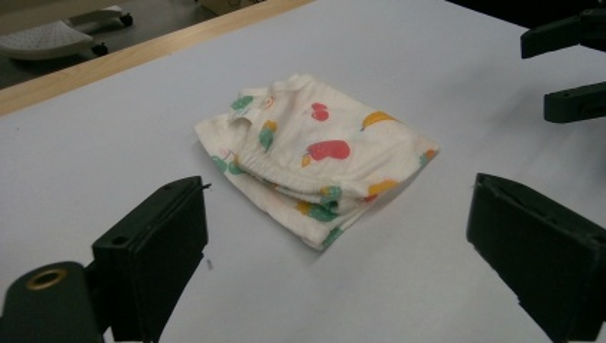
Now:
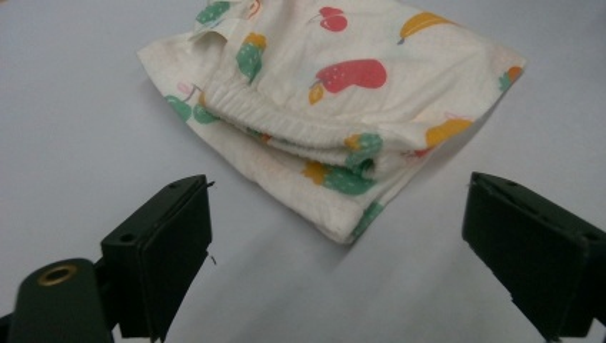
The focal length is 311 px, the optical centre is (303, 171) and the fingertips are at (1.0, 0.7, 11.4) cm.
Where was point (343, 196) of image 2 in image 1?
[318, 222]
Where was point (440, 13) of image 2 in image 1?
[389, 112]
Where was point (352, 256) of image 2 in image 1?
[323, 258]
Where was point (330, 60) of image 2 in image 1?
[316, 139]
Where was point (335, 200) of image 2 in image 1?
[313, 224]
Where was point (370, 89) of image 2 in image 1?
[339, 159]
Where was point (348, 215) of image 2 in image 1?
[320, 232]
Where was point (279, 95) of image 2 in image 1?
[283, 160]
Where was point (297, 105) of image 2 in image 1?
[294, 166]
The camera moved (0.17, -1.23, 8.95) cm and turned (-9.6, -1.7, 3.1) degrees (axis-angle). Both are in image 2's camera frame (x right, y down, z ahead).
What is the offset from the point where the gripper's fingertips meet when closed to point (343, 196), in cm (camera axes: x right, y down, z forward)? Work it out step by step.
Same point in image 1: (318, 222)
Lens distortion: small
With the camera's turn undone = (318, 222) rotated by (9.6, 1.7, -3.1) degrees = (328, 168)
Parallax in y = 168 - 196 = -28 px
Pixels from centre = 168 - 171 = -3 px
Depth = (focal length * move down - pixels from centre * move ahead) / parallax = (311 * (-1.23) - (-3) * 8.95) / (-28) = (-382.53 - (-26.85)) / (-28) = -355.68 / (-28) = 12.7 cm
Right of the camera = (x - centre x) * depth / focal length = (343 - 303) * 12.7 / 311 = 1.6 cm
Down from the camera = (y - centre y) * depth / focal length = (196 - 171) * 12.7 / 311 = 1.0 cm
From the fingertips = (right, down, depth) - fingertips = (1.6, 1.0, 12.7) - (1.0, 0.7, 11.4) = (0.6, 0.3, 1.3) cm
Between the fingers? maybe
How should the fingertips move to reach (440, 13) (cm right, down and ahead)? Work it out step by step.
Same point in image 1: (389, 112)
Lens distortion: small
With the camera's turn undone = (389, 112) rotated by (9.6, 1.7, -3.1) degrees = (399, 50)
Parallax in x = 399 - 440 = -41 px
Pixels from centre = 399 - 303 = 96 px
Depth = (focal length * move right - pixels from centre * move ahead) / parallax = (311 * 0.17 - 96 * 8.95) / (-41) = (52.87 - 859.2) / (-41) = -806.33 / (-41) = 19.7 cm
Right of the camera ≈ 8.8 cm
Down from the camera ≈ -10.1 cm
From the fingertips = (right, down, depth) - fingertips = (8.8, -10.1, 19.7) - (1.0, 0.7, 11.4) = (7.8, -10.8, 8.3) cm
Between the fingers? no
